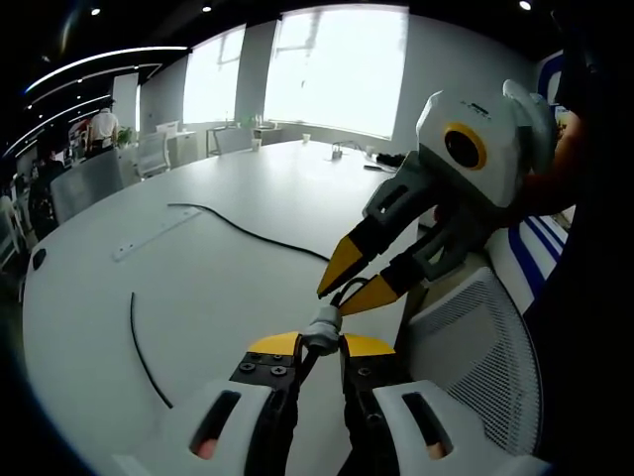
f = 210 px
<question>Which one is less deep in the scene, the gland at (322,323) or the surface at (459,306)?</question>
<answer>That's the gland at (322,323).</answer>
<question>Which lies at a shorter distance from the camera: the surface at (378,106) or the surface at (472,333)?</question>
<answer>The surface at (472,333) is closer.</answer>
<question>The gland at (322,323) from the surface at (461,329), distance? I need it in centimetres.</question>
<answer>approx 22.6 cm</answer>
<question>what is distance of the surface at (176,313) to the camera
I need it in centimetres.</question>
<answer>Roughly 27.0 cm from the viewpoint.</answer>
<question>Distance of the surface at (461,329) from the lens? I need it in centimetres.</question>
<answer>22.0 cm, roughly.</answer>
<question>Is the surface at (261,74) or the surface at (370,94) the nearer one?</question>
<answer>Closer: the surface at (370,94)</answer>
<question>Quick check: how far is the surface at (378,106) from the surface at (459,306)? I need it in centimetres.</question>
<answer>Roughly 248.0 cm.</answer>
